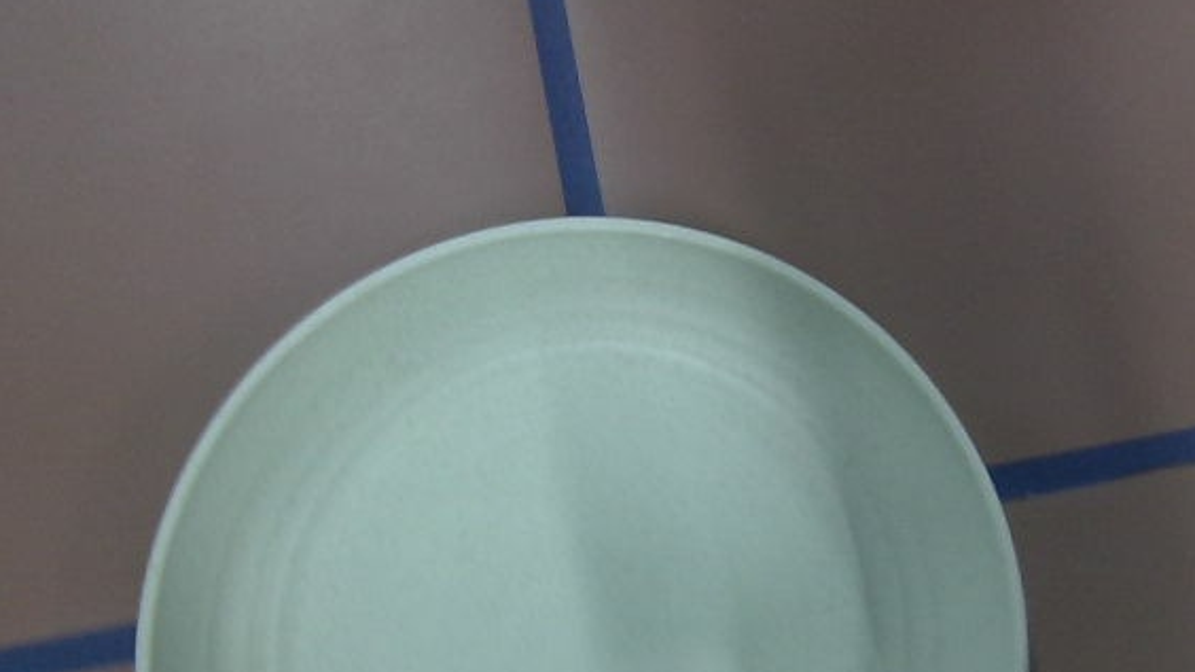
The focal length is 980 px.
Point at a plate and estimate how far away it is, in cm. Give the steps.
Location: (585, 516)
Edge pixels: (138, 643), (1000, 508)
Span in the image = sqrt((1000 - 138)^2 + (643 - 508)^2) = 873 px
Physical span ≈ 20.0 cm
Depth = focal length * physical span / span in the image = 980 * 20.0 / 873 = 22.5 cm
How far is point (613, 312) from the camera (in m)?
0.244
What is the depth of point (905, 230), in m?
0.261
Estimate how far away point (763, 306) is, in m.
0.243
